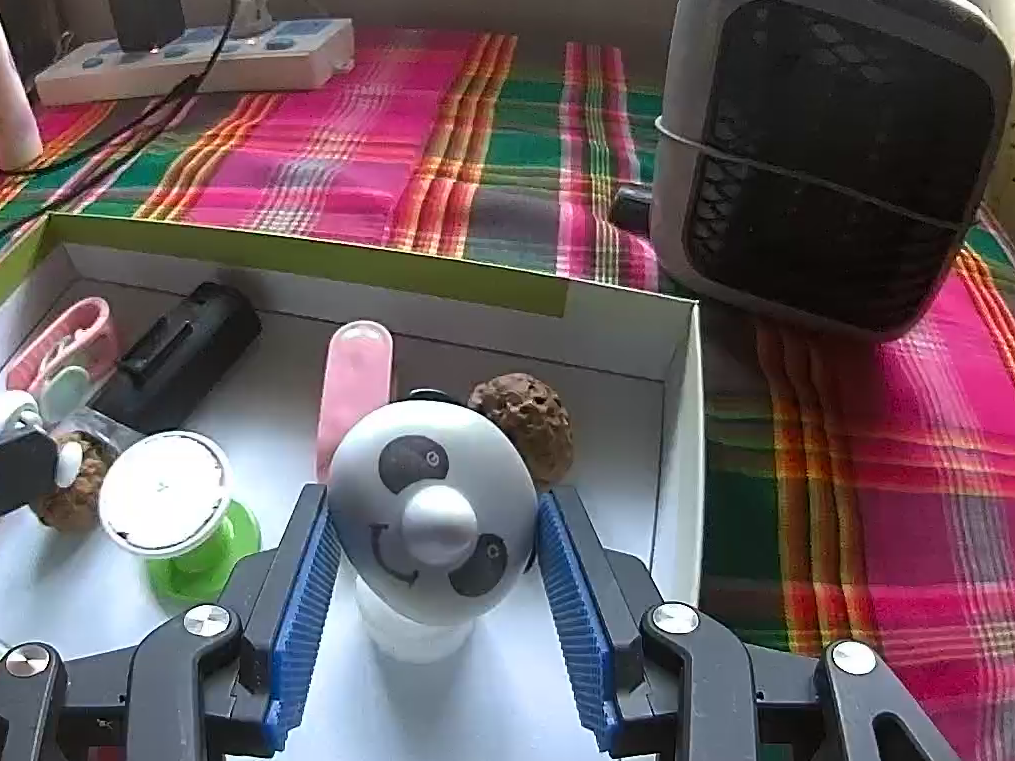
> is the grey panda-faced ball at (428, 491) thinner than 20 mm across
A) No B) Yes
A
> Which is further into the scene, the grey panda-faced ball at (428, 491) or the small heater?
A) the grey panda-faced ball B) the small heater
B
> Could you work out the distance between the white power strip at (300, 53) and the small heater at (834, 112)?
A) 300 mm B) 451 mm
A
